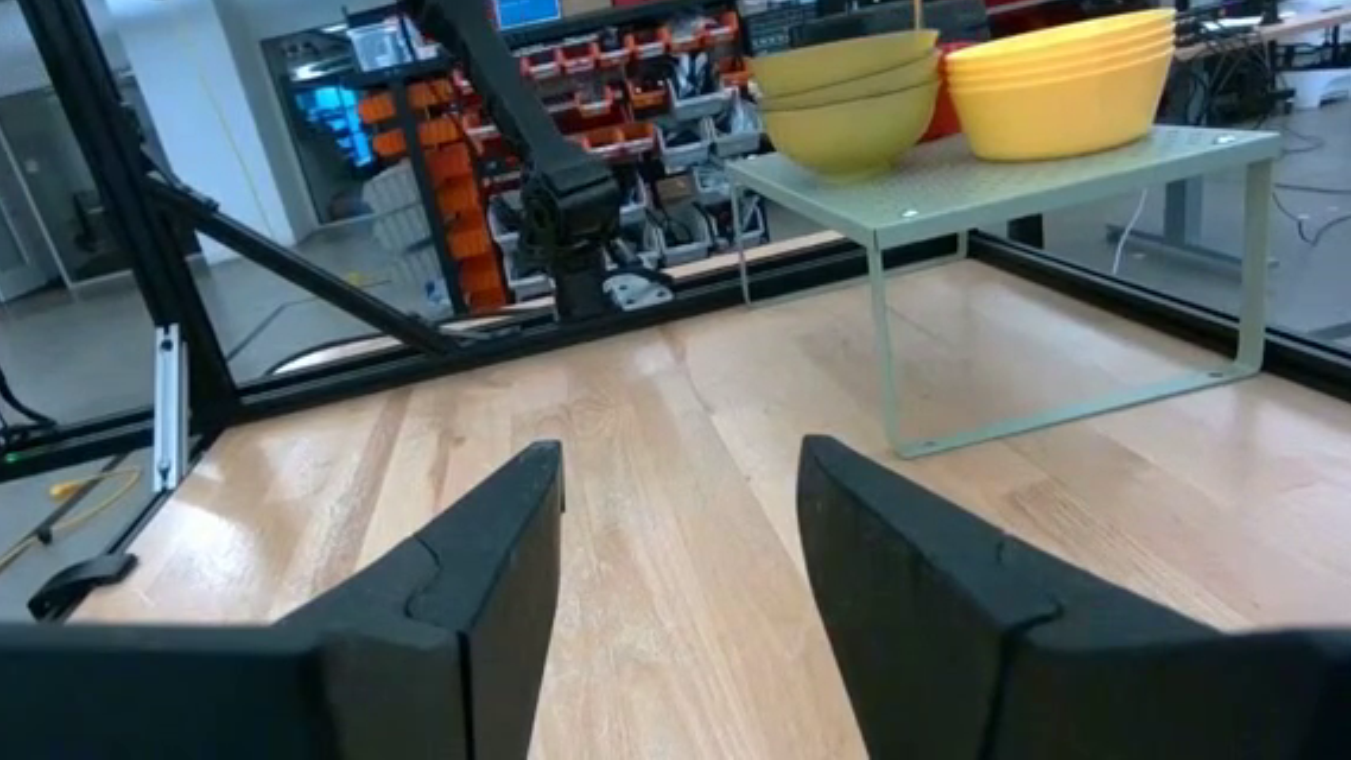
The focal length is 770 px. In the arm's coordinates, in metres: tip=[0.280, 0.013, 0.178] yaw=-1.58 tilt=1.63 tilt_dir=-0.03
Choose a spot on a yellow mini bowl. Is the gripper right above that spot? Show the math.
Yellow mini bowl: pixel (1105, 32)
Where the gripper would land: below the picture
Offset right in the picture ≈ 0.267 m
Offset up in the picture ≈ 0.326 m
Picture right, in the arm's axes = (cos(yaw), sin(yaw)) = (cos(-1.58), sin(-1.58)) = (-0.009, -1.000)
Picture up, in the arm's axes = (-sin(yaw), cos(yaw)) = (1.000, -0.009)
Move = offset right × picture right + offset up × picture up = 0.267 × (-0.009, -1.000) + 0.326 × (1.000, -0.009) = (0.324, -0.270) m
New position = tip + move = (0.280, 0.013) + (0.324, -0.270) = (0.604, -0.257) m
Length of the move = √(0.324² + (-0.270)²) = 0.422 m
Lined up (within 0.02 m)? 0.422 ≥ 0.02, so no
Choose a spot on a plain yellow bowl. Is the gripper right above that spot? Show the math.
Plain yellow bowl: pixel (846, 138)
Where the gripper would land: below the picture
Offset right in the picture ≈ 0.147 m
Offset up in the picture ≈ 0.395 m
Picture right, in the arm's axes = (cos(yaw), sin(yaw)) = (cos(-1.58), sin(-1.58)) = (-0.009, -1.000)
Picture up, in the arm's axes = (-sin(yaw), cos(yaw)) = (1.000, -0.009)
Move = offset right × picture right + offset up × picture up = 0.147 × (-0.009, -1.000) + 0.395 × (1.000, -0.009) = (0.394, -0.151) m
New position = tip + move = (0.280, 0.013) + (0.394, -0.151) = (0.674, -0.138) m
Length of the move = √(0.394² + (-0.151)²) = 0.422 m
Lined up (within 0.02 m)? 0.422 ≥ 0.02, so no
